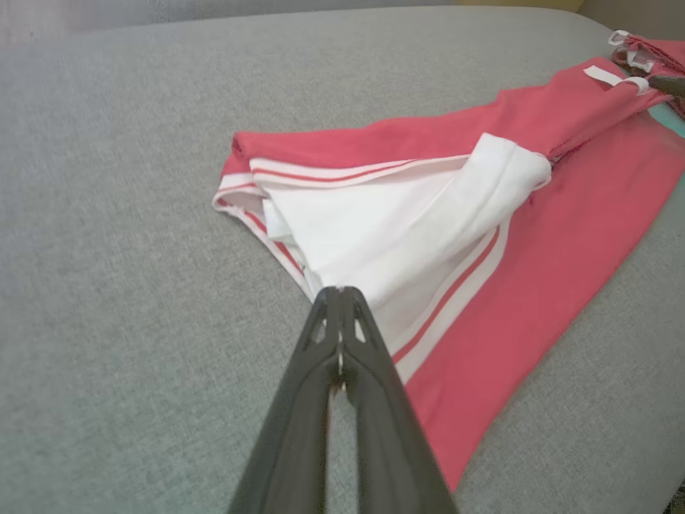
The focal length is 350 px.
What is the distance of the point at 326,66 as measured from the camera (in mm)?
267

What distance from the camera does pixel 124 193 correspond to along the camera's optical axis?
0.174 m

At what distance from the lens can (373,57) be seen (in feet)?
0.942

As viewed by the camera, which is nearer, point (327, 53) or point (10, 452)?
point (10, 452)

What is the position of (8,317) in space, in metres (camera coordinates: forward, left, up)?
(0.135, 0.137, -0.024)

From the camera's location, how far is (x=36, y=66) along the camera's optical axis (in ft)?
0.717

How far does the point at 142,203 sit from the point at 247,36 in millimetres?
180

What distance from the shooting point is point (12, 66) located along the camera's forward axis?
8.47 inches

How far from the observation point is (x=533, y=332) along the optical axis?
18.1 cm

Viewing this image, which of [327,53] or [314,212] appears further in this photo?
[327,53]

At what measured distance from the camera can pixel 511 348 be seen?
172mm

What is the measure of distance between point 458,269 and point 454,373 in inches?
1.99

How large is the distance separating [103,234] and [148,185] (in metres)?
0.034

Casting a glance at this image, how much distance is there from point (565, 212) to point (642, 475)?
159 millimetres

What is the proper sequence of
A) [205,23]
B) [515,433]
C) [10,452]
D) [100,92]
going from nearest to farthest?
[10,452] < [515,433] < [100,92] < [205,23]

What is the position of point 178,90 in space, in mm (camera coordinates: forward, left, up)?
(223, 105, 107)

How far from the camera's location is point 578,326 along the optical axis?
0.198m

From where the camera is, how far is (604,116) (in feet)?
0.917

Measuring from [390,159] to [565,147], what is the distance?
0.464 feet

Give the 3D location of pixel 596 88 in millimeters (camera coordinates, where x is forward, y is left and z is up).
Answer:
(310, -227, 151)

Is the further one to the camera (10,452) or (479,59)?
(479,59)

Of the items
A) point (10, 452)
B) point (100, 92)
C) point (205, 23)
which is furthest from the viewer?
point (205, 23)

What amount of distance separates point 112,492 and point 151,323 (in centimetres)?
6.3
